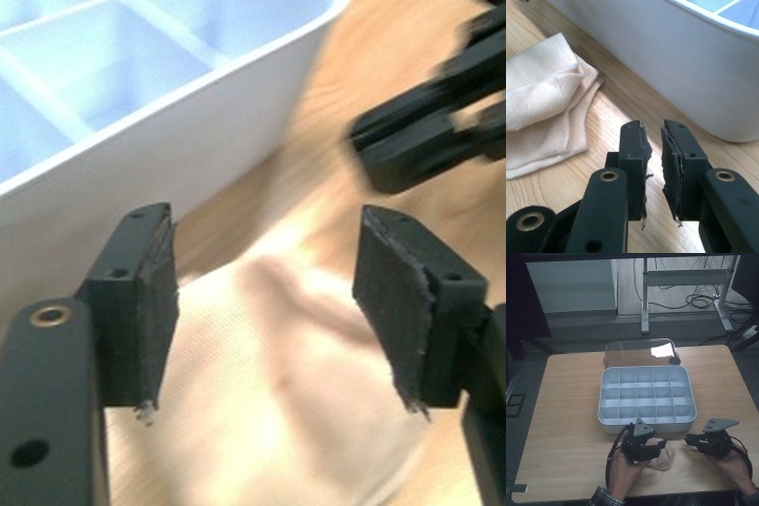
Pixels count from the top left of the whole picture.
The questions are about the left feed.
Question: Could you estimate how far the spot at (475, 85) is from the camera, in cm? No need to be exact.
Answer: 18 cm

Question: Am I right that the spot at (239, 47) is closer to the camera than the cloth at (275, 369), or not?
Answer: no

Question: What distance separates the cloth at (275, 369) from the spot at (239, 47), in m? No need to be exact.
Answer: 0.16 m

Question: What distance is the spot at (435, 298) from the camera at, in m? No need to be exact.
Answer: 0.08 m

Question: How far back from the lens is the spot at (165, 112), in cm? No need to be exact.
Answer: 12 cm

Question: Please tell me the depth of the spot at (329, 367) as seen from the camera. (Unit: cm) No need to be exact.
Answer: 16 cm

